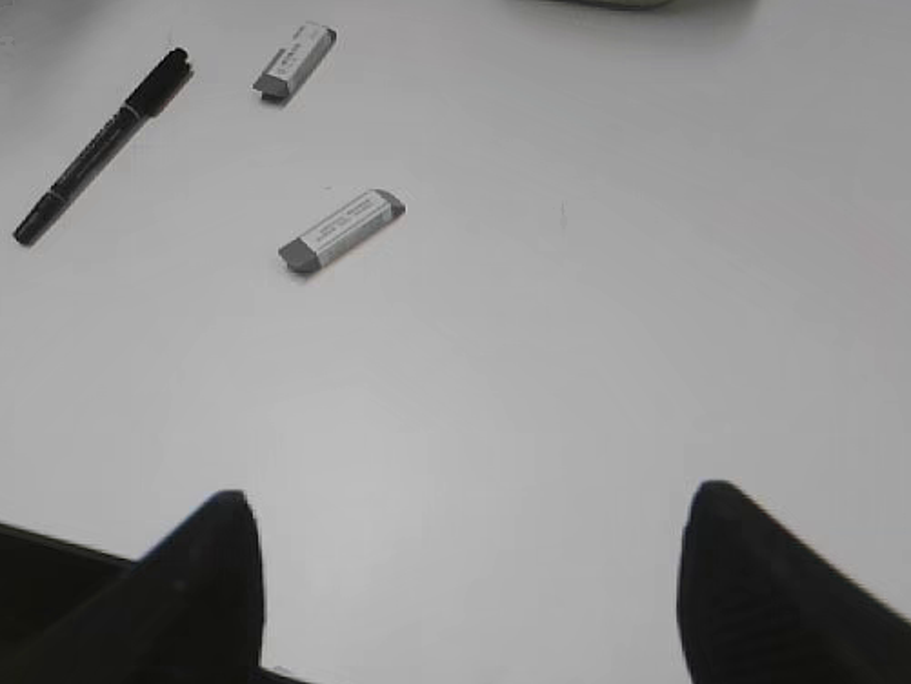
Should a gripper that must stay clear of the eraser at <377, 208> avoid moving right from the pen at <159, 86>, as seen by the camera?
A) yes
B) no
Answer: A) yes
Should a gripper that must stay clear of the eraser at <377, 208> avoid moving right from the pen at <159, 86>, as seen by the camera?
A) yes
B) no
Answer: A) yes
